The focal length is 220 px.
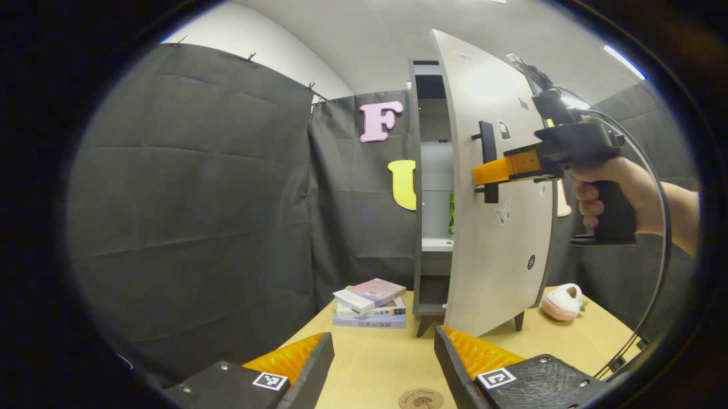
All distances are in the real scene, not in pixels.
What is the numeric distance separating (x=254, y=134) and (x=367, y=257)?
3.260 ft

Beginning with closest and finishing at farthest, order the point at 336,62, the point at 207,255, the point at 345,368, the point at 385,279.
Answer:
the point at 345,368, the point at 207,255, the point at 385,279, the point at 336,62

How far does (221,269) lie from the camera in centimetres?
75.9

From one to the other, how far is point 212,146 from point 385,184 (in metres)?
0.947

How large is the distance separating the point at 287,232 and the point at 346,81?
282.7 cm

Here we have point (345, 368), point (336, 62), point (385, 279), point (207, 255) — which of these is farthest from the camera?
point (336, 62)

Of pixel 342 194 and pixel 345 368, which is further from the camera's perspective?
pixel 342 194

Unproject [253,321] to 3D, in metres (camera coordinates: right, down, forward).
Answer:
(-0.569, 0.642, 0.810)

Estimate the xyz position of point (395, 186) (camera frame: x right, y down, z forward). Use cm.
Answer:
(17.3, -11.4, 118.4)

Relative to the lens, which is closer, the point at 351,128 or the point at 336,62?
the point at 351,128

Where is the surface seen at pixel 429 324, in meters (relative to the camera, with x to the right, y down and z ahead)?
(0.225, 0.476, 0.615)

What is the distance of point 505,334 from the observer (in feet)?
1.704

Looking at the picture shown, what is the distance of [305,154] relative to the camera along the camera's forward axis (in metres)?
1.292

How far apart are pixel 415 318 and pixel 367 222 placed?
639 millimetres

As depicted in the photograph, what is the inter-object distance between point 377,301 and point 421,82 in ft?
2.873

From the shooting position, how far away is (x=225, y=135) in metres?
0.835

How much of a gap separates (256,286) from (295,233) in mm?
403

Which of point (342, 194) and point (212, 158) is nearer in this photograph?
point (212, 158)

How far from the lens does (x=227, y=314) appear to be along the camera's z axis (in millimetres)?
717

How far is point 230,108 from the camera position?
33.21 inches

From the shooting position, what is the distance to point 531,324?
524 millimetres

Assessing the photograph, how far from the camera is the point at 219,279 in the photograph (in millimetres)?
738

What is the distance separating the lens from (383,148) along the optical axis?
1.237 metres
